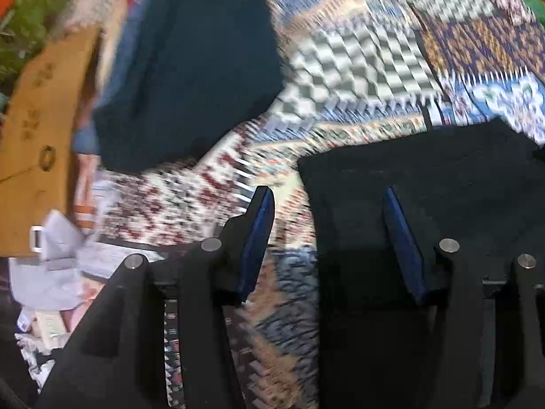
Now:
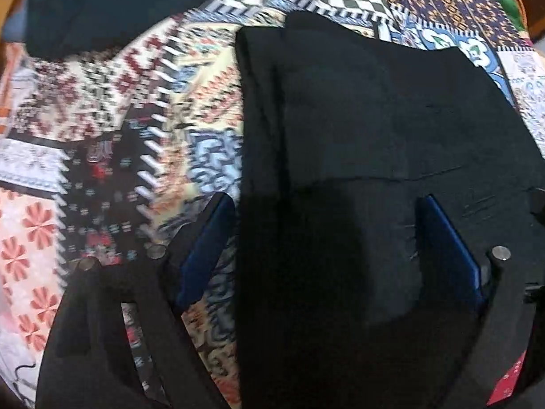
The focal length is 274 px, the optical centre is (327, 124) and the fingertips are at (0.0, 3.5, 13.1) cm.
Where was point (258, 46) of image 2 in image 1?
[312, 178]
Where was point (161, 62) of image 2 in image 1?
[236, 185]
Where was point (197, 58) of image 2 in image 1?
[268, 179]
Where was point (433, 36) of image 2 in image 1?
[484, 92]
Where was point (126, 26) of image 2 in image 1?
[193, 138]
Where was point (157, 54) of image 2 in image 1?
[231, 175]
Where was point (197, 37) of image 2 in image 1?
[264, 159]
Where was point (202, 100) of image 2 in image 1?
[279, 223]
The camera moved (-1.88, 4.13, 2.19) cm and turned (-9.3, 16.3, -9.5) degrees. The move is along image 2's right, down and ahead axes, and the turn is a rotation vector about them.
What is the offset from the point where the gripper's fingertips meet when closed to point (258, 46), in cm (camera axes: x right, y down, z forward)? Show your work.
Same point in image 1: (312, 178)
Lens distortion: small
With the camera's turn undone = (312, 178) rotated by (9.3, -16.3, 9.5) degrees = (226, 125)
Disparity in y = 125 - 46 = 79 px
Pixels from centre = 125 - 124 = 1 px
Depth = (focal length * move down - pixels from centre * move ahead) / disparity = (274 * 4.13 - 1 * 2.19) / 79 = (1131.62 - 2.19) / 79 = 1129.43 / 79 = 14.3 cm
Right of the camera ≈ -3.8 cm
Down from the camera ≈ -4.3 cm
Offset = (right, down, depth) - fingertips = (-3.8, -4.3, 14.3) - (0.0, 3.5, 13.1) = (-3.8, -7.8, 1.2) cm
Would the fingertips close on that exact spot? no
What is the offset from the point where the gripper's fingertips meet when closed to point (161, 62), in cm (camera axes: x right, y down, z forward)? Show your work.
Same point in image 1: (236, 185)
Lens distortion: too large to triangulate
Depth ≈ 15.8 cm
Right of the camera ≈ -11.3 cm
Down from the camera ≈ -4.2 cm
Offset = (right, down, depth) - fingertips = (-11.3, -4.2, 15.8) - (0.0, 3.5, 13.1) = (-11.3, -7.7, 2.7) cm
Would the fingertips close on that exact spot? no
